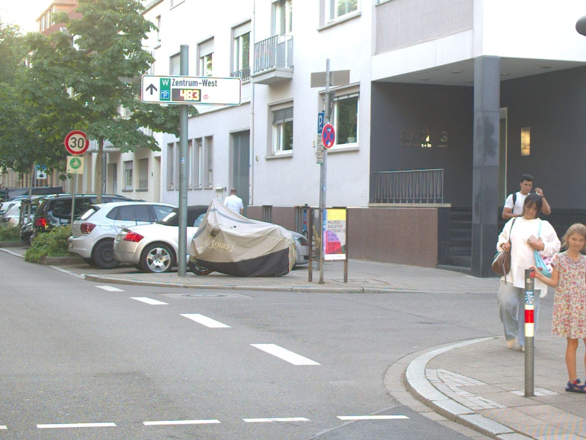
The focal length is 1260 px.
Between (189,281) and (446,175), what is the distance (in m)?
6.33

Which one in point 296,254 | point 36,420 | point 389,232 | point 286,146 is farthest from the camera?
point 286,146

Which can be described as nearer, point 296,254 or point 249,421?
point 249,421

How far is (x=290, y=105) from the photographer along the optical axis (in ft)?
114

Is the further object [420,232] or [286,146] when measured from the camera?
[286,146]

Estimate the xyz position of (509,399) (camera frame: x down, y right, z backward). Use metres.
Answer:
(1.34, 1.63, -9.51)

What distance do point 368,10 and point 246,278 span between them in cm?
937

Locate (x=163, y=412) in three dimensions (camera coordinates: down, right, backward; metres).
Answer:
(1.34, -0.91, -8.91)

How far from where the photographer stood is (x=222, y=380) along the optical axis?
10.3 meters

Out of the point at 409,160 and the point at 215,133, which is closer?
the point at 409,160

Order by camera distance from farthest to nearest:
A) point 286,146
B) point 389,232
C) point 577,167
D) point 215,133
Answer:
1. point 215,133
2. point 286,146
3. point 389,232
4. point 577,167

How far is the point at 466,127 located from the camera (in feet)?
94.5

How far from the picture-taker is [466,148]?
94.6ft

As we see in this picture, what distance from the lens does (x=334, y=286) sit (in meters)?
20.6

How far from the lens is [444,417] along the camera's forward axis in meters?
9.10

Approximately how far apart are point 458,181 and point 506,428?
20445 mm

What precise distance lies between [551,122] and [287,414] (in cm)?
1825

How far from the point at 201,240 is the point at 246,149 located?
1473cm

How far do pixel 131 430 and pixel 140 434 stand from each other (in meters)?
0.19

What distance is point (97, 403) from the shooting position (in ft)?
30.0

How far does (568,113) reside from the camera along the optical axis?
2538cm

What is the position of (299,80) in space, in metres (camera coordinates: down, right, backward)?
(-3.69, 0.16, -33.72)

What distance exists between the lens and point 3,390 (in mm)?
9553
